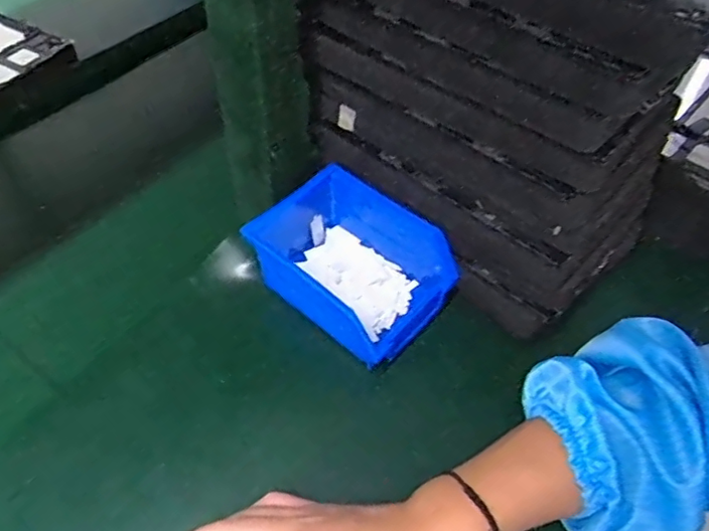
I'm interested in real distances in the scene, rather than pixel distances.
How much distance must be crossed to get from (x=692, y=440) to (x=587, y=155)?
0.578 feet

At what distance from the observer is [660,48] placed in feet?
1.047

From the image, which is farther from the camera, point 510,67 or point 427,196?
point 427,196

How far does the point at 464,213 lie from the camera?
41.9cm

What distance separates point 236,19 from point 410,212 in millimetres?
210

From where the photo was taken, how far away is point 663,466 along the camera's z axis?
13.30 inches

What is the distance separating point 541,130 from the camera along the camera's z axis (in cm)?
33.4

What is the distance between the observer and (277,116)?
0.502 m

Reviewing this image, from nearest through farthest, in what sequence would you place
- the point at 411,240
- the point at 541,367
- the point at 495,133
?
the point at 495,133, the point at 541,367, the point at 411,240

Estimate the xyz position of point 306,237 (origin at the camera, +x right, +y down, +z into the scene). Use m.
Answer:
(-0.043, -0.025, 0.519)

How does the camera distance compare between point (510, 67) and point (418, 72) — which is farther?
point (418, 72)

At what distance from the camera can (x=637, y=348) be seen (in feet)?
1.228

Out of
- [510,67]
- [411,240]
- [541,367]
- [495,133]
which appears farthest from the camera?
[411,240]

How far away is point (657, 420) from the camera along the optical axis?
345 millimetres

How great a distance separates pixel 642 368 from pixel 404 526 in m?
0.177

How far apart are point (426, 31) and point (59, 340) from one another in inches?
14.34

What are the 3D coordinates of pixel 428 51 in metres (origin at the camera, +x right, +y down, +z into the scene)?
(0.046, -0.134, 0.360)

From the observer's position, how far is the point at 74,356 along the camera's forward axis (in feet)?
1.484

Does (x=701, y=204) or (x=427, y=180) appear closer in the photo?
(x=427, y=180)

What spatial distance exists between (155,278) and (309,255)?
0.439 ft

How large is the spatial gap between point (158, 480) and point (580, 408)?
0.943 ft

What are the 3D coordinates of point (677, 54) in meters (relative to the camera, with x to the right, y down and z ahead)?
(0.180, -0.118, 0.322)

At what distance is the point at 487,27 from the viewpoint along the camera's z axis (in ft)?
1.047
